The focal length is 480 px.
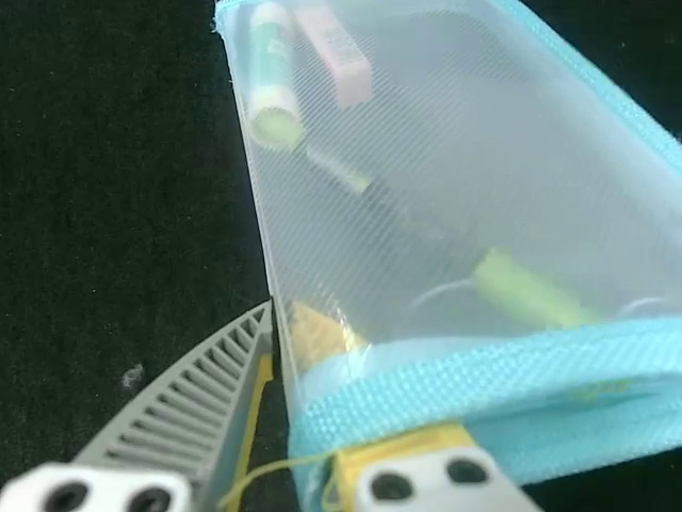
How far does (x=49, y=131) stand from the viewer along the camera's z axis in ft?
0.93

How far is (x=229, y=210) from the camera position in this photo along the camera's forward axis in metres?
0.28

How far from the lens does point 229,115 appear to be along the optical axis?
0.29m

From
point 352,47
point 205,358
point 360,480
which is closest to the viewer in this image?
point 360,480

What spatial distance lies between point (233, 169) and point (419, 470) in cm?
24.2

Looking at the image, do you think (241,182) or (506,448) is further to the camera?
(241,182)

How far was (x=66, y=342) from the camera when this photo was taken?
0.27m

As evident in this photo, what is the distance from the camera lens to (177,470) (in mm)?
77

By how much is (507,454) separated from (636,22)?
0.30m

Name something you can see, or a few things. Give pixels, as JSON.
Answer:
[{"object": "pouch", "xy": [458, 192]}]

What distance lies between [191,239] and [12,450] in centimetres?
15.0

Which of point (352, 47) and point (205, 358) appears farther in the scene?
point (352, 47)

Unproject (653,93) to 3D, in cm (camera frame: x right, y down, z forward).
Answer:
(18.8, -9.8, 29.0)

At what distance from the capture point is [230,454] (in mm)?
87

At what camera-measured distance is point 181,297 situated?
277mm

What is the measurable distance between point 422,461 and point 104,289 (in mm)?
250

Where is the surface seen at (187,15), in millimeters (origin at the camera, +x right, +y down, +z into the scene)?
(-95, -148, 297)

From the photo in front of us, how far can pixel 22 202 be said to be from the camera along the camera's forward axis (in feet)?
0.92
